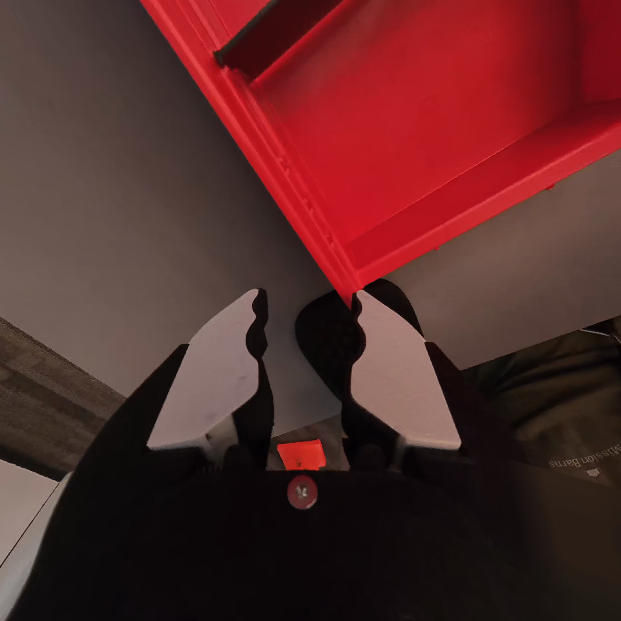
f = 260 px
Question: Hey, which is nearer the camera, the spot at pixel (x=13, y=410) or the spot at pixel (x=169, y=21)?
Answer: spot at pixel (x=169, y=21)

Question: Checking: how far is the spot at pixel (x=128, y=114) from the spot at pixel (x=169, y=21), in cm? A rough figure will do. Digits only.
Answer: 13

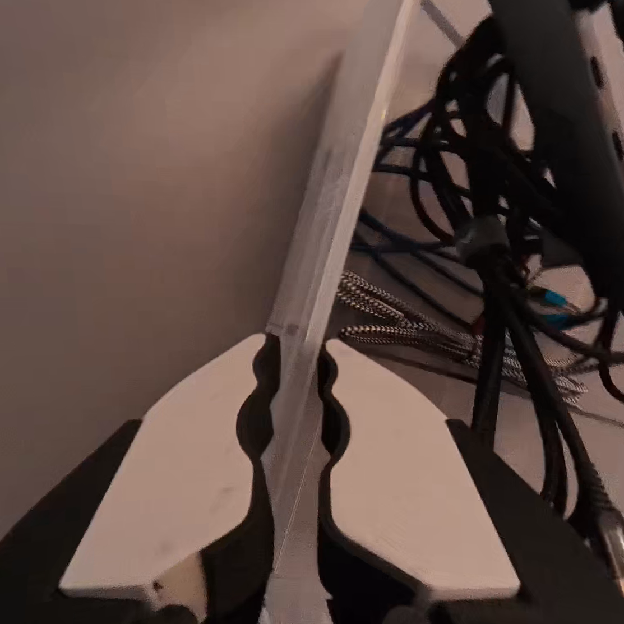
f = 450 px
Question: Hey, which is nearer the camera, the spot at pixel (x=572, y=128) or the spot at pixel (x=115, y=26)?
Answer: spot at pixel (x=572, y=128)

Question: Checking: how far is the spot at pixel (x=520, y=532) from the spot at pixel (x=115, y=26), in cm? A rough figure will do. Digits only.
Answer: 22

